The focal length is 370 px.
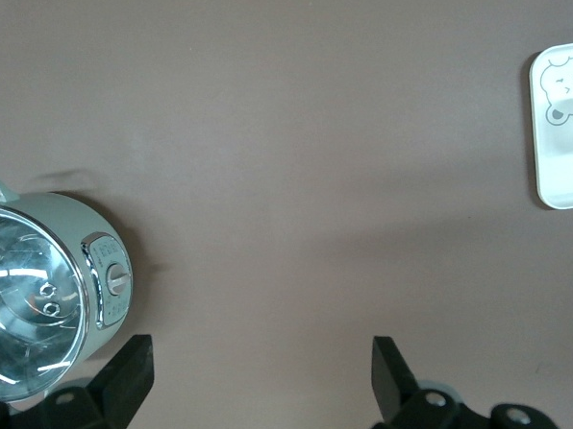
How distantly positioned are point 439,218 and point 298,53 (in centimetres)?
30.7

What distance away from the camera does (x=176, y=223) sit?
54.6 cm

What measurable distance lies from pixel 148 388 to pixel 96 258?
13.62 inches

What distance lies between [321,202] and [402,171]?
12.3 cm

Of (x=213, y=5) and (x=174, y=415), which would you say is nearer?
(x=213, y=5)

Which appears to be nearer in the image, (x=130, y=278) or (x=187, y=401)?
(x=130, y=278)

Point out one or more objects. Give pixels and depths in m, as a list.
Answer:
- grey pot (33, 298): 0.481 m

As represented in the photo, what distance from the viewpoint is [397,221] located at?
53.7 cm

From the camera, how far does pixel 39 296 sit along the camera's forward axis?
18.88 inches

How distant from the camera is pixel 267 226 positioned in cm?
54.3

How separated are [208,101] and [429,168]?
327 mm

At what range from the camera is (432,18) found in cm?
50.4

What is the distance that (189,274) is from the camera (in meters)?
0.555

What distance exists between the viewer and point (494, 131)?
0.518m

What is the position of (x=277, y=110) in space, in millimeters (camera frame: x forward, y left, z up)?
(524, 13, 146)

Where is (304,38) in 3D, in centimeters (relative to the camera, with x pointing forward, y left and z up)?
(51.2, -2.4, 24.2)

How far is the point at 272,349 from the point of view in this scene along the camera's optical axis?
565 mm
